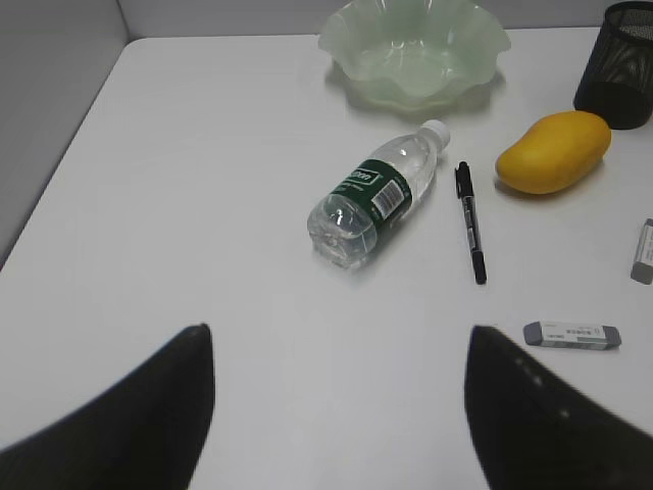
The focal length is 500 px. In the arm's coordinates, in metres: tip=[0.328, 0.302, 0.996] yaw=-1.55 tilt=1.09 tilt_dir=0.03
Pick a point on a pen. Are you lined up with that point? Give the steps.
Pen: at (469, 223)
Spot straight below the gripper: below the image
Error right in the image ≈ 0.119 m
Error up in the image ≈ 0.244 m
Image right, in the arm's axes = (cos(yaw), sin(yaw)) = (cos(-1.55), sin(-1.55)) = (0.021, -1.000)
Image up, in the arm's axes = (-sin(yaw), cos(yaw)) = (1.000, 0.021)
Move = error right × image right + error up × image up = 0.119 × (0.021, -1.000) + 0.244 × (1.000, 0.021) = (0.246, -0.114) m
Goal = tip + move = (0.328, 0.302) + (0.246, -0.114) = (0.574, 0.188) m
Length of the move = √(0.246² + (-0.114)²) = 0.271 m
Lined up (within 0.02 m)? 0.271 ≥ 0.02, so no
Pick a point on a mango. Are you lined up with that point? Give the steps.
Mango: at (551, 151)
Spot straight below the gripper: below the image
Error right in the image ≈ 0.189 m
Error up in the image ≈ 0.290 m
Image right, in the arm's axes = (cos(yaw), sin(yaw)) = (cos(-1.55), sin(-1.55)) = (0.021, -1.000)
Image up, in the arm's axes = (-sin(yaw), cos(yaw)) = (1.000, 0.021)
Move = error right × image right + error up × image up = 0.189 × (0.021, -1.000) + 0.290 × (1.000, 0.021) = (0.294, -0.183) m
Goal = tip + move = (0.328, 0.302) + (0.294, -0.183) = (0.622, 0.119) m
Length of the move = √(0.294² + (-0.183)²) = 0.346 m
Lined up (within 0.02 m)? 0.346 ≥ 0.02, so no
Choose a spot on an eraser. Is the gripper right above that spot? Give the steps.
Eraser: at (572, 334)
Spot straight below the gripper: below the image
Error right in the image ≈ 0.173 m
Error up in the image ≈ 0.133 m
Image right, in the arm's axes = (cos(yaw), sin(yaw)) = (cos(-1.55), sin(-1.55)) = (0.021, -1.000)
Image up, in the arm's axes = (-sin(yaw), cos(yaw)) = (1.000, 0.021)
Move = error right × image right + error up × image up = 0.173 × (0.021, -1.000) + 0.133 × (1.000, 0.021) = (0.137, -0.170) m
Goal = tip + move = (0.328, 0.302) + (0.137, -0.170) = (0.465, 0.132) m
Length of the move = √(0.137² + (-0.170)²) = 0.218 m
Lined up (within 0.02 m)? 0.218 ≥ 0.02, so no
